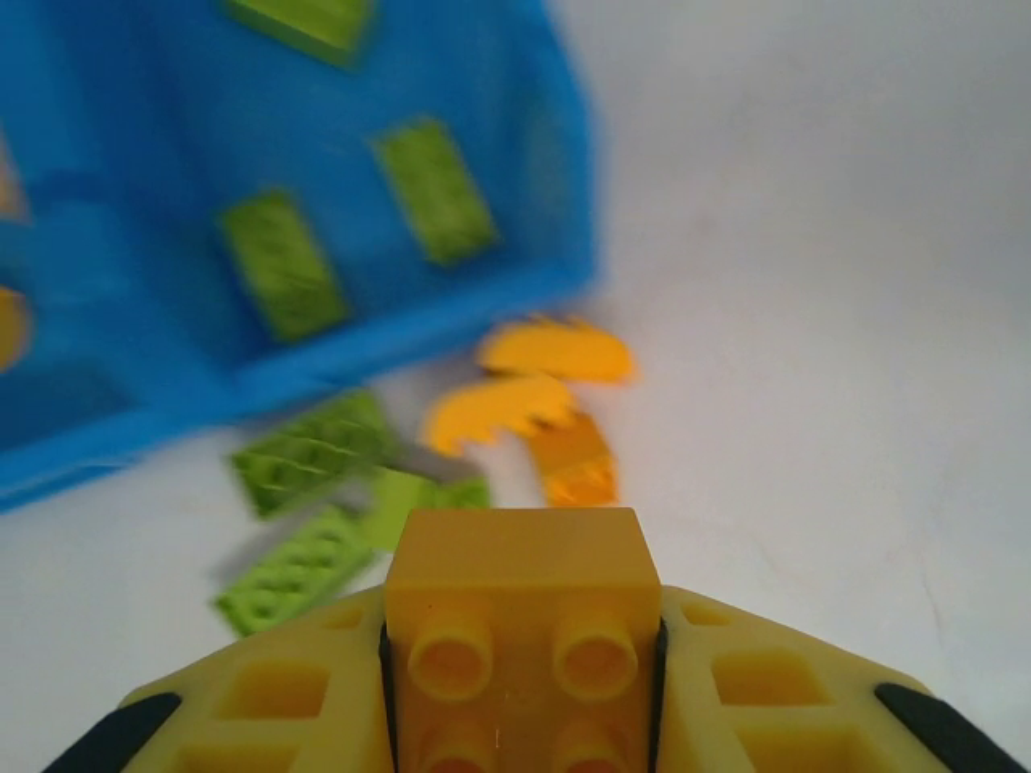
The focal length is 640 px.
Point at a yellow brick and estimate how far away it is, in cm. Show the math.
Pixel: (521, 611)
Edges: (392, 640), (654, 640)
Apparent size = 654 - 392 = 262 px
True size ≈ 3.0 cm
Distance from the camera = focal length × true size / apparent size = 640 × 3.0 / 262 = 7.3 cm
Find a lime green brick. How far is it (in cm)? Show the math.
Pixel: (277, 253)
Edges: (246, 285), (320, 248)
Apparent size = √((320 - 246)² + (285 - 248)²) = 83 px
True size ≈ 3.5 cm
Distance from the camera = focal length × true size / apparent size = 640 × 3.5 / 83 = 27.0 cm
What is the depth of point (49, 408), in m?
0.273
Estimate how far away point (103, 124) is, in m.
0.198
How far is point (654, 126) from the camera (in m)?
0.308
